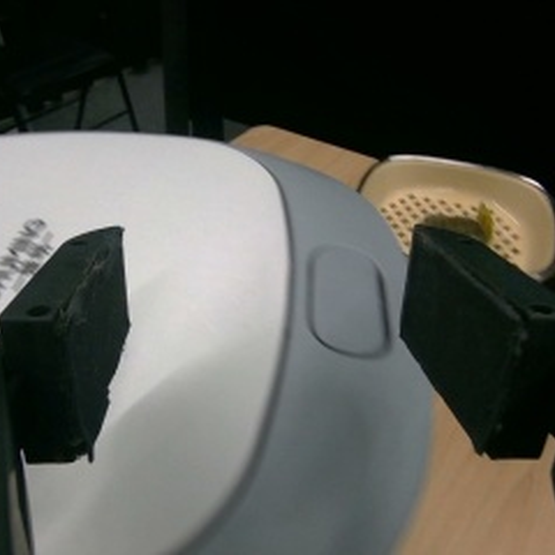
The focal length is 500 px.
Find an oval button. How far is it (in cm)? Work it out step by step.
Pixel: (350, 301)
Endpoints: (308, 301), (385, 301)
Span in pixels = 385 - 308 = 77 px
True span ≈ 2.2 cm
Depth = focal length × true span / span in pixels = 500 × 2.2 / 77 = 14.3 cm
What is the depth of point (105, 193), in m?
0.176
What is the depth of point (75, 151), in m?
0.197
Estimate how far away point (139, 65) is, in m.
2.141
